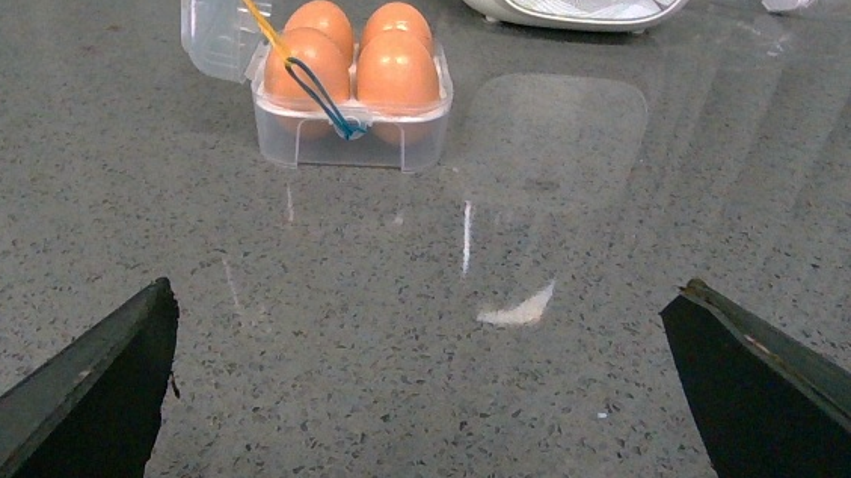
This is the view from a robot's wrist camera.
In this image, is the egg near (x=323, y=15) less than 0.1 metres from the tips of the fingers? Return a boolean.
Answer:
False
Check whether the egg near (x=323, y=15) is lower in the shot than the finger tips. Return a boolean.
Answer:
False
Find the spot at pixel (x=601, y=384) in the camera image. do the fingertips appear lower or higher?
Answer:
Higher
